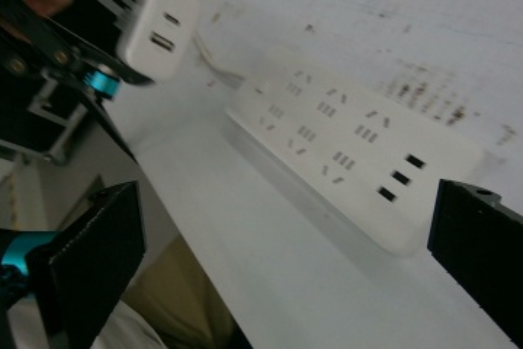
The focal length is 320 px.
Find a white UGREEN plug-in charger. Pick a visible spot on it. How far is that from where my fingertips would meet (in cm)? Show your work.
Where the fingertips would meet: at (277, 192), depth ≈ 11.2 cm
White UGREEN plug-in charger: at (161, 22), depth ≈ 17.1 cm
Ahead = object depth - fingertip depth = 17.1 - 11.2 = 5.9 cm
Right of the fingertips ≈ -5.8 cm
Down from the fingertips ≈ -8.9 cm
Distance = √(ahead² + right² + down²) = √(5.9² + (-5.8)² + (-8.9)²) = 12.2 cm
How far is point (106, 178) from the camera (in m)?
1.657
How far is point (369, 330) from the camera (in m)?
0.215
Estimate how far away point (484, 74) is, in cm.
22.7
